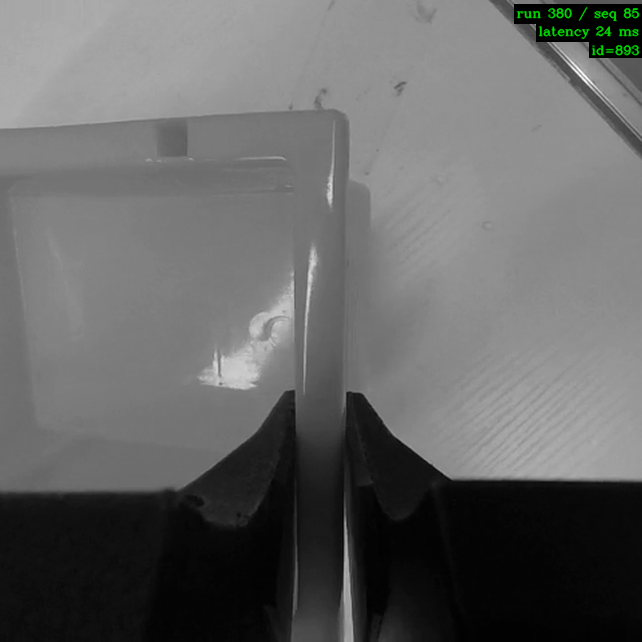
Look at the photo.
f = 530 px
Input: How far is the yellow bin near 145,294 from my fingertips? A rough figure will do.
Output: 9 centimetres
